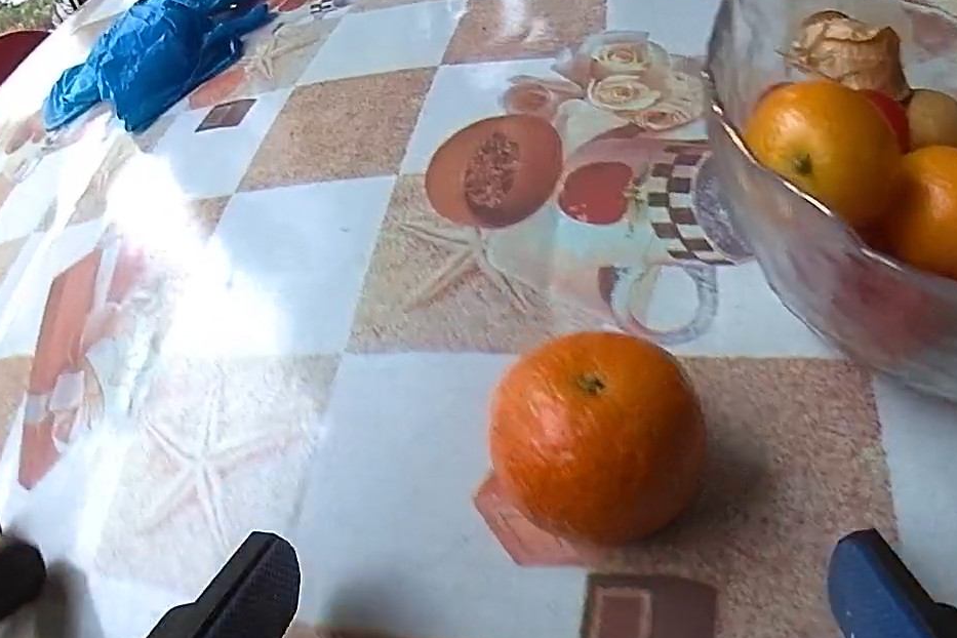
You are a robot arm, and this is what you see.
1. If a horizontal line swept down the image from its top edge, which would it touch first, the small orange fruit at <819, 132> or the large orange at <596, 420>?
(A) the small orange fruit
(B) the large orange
A
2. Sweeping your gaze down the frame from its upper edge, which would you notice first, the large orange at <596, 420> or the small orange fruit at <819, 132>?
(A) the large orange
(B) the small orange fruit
B
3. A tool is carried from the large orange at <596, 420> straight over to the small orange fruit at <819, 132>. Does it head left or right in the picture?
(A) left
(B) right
B
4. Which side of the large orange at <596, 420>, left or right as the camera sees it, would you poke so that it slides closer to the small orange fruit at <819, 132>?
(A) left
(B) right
A
